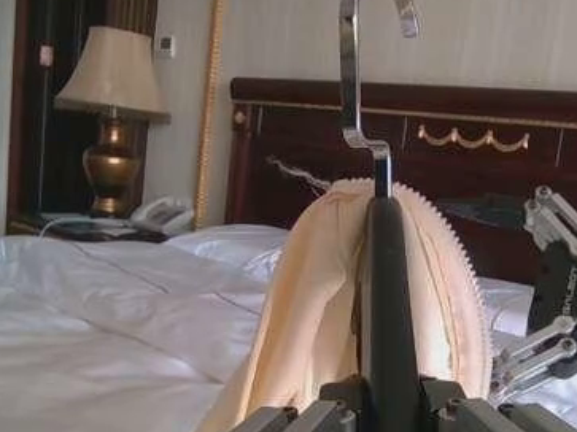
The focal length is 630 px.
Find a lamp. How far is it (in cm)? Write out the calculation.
Pixel: (112, 84)
Opposite edges: (92, 27), (130, 188)
Apparent span = √((130 − 92)² + (188 − 27)²) = 165 px
Physical span ≈ 62.8 cm
Distance from the camera = focal length × physical span / apparent span = 630 × 62.8 / 165 = 239.8 cm
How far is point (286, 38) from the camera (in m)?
2.260
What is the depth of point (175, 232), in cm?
229.7
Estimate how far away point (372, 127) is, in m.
2.023
